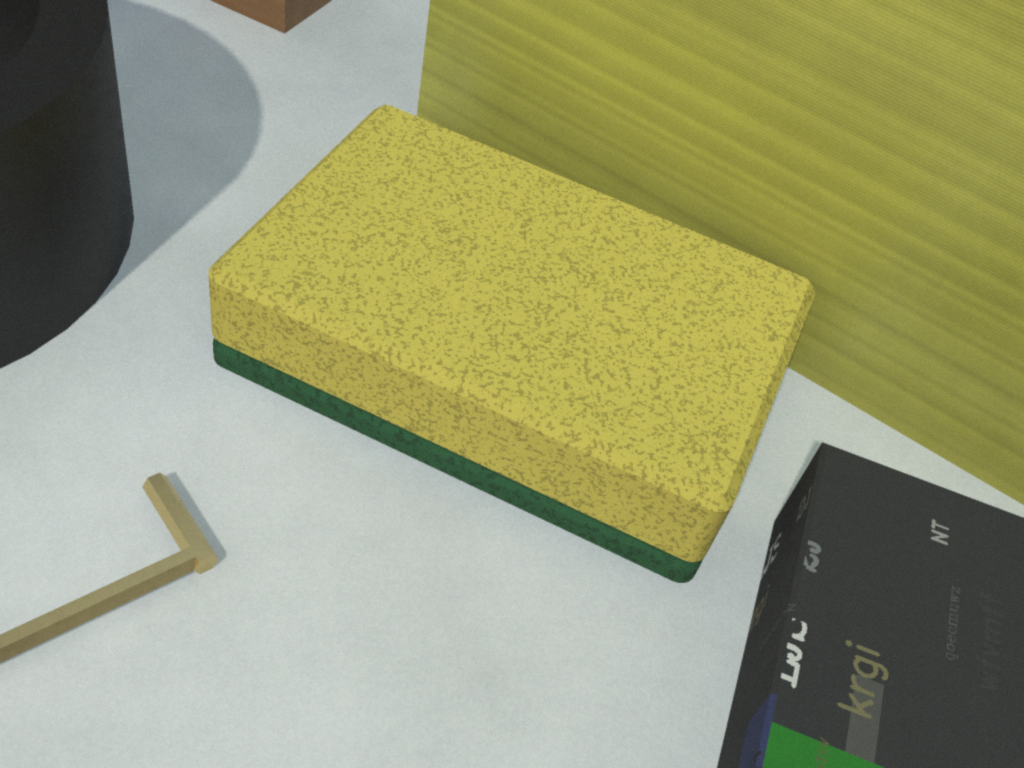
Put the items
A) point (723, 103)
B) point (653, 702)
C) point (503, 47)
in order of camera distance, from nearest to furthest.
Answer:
1. point (653, 702)
2. point (723, 103)
3. point (503, 47)

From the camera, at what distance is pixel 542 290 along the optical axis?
0.200 metres

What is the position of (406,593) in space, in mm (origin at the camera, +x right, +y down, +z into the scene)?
(-18, 35, 183)

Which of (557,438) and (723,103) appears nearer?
(557,438)

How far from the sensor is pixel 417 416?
0.191 m

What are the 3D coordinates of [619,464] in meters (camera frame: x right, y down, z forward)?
(0.018, 0.013, 0.178)

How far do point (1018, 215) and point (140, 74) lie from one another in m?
0.199

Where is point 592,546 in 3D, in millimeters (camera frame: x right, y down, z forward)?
(14, 29, 195)

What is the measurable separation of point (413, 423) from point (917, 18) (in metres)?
0.108

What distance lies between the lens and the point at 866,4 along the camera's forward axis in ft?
0.592

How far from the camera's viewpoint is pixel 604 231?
0.214 meters

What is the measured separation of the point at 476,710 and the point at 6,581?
0.077 m

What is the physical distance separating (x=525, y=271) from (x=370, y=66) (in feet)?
0.354

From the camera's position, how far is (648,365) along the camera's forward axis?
0.628ft

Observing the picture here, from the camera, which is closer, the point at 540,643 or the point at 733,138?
the point at 540,643

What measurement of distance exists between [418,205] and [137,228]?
6.4 cm

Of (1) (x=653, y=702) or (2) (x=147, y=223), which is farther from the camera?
(2) (x=147, y=223)

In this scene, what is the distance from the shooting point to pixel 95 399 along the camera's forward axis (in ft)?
0.651

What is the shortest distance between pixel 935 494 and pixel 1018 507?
48mm

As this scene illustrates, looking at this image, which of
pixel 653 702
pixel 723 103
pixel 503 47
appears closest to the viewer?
pixel 653 702

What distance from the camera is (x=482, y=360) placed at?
18.6 cm

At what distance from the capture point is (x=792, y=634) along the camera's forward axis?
15.9cm

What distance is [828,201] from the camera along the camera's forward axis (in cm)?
20.5
